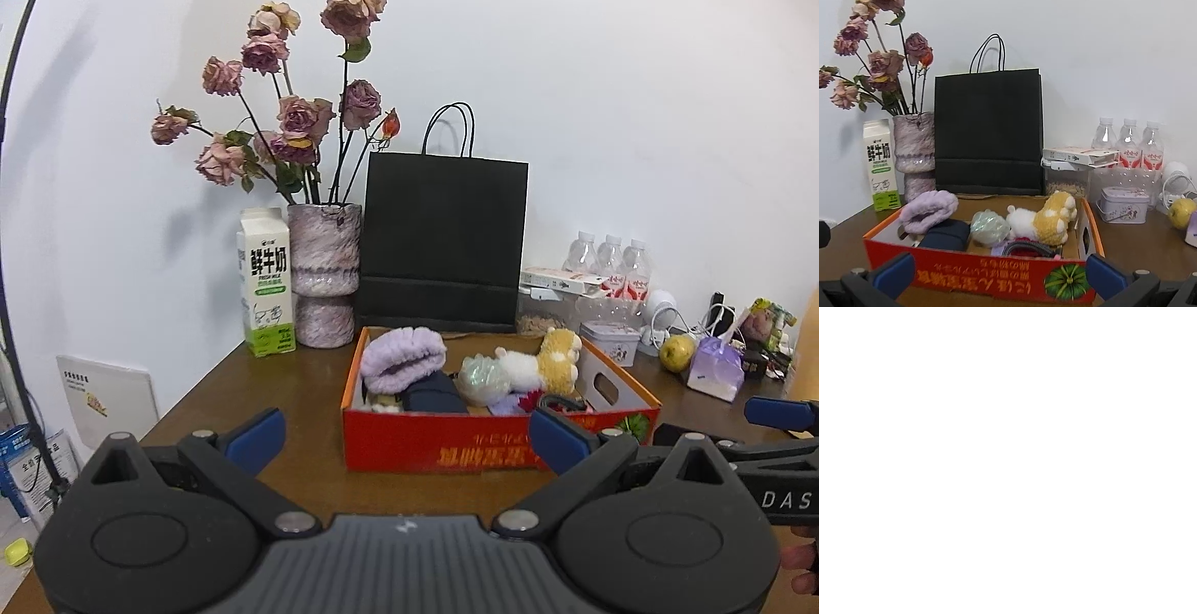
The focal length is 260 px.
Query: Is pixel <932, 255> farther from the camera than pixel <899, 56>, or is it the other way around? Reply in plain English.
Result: Pixel <899, 56> sits farther back.
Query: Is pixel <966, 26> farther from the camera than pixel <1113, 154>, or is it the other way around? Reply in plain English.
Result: Pixel <966, 26> sits farther back.
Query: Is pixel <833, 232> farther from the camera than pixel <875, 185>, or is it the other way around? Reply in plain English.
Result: Pixel <875, 185> sits farther back.
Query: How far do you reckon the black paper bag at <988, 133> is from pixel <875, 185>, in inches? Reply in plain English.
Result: Estimated: 12.4 inches.
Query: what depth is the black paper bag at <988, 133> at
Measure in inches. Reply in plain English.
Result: Estimated at 23.0 inches.
